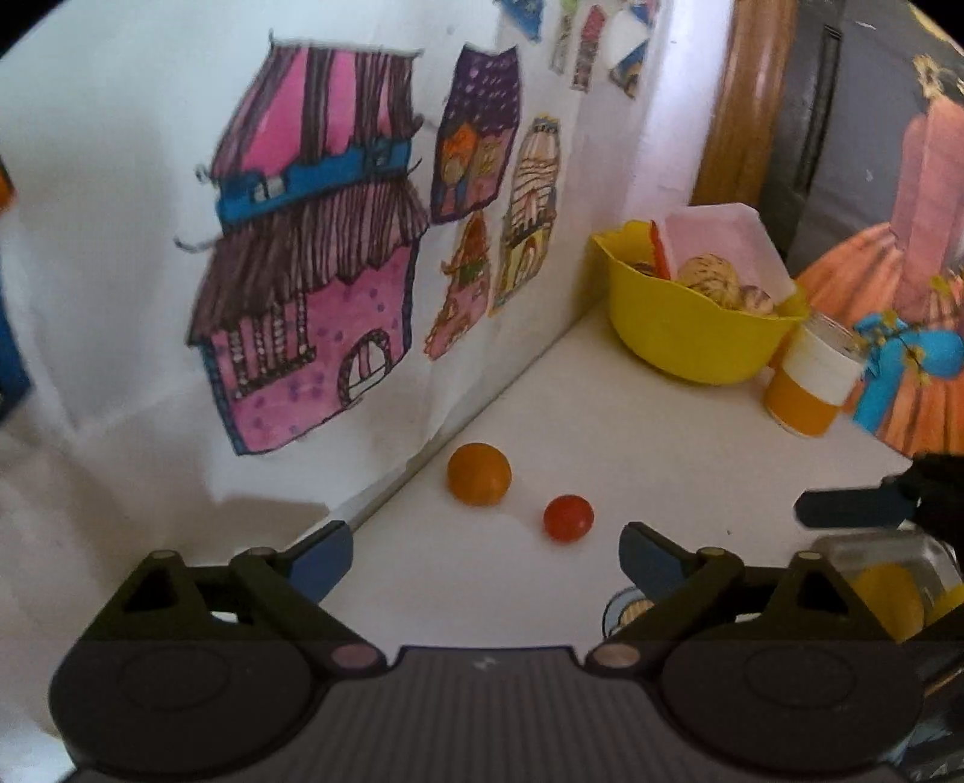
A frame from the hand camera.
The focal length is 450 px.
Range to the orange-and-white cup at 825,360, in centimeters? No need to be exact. About 31 cm.
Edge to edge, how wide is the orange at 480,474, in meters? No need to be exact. About 0.03 m.
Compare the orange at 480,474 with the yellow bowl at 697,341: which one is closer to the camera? The orange.
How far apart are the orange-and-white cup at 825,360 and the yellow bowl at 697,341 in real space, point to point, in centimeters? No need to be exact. About 13 cm.
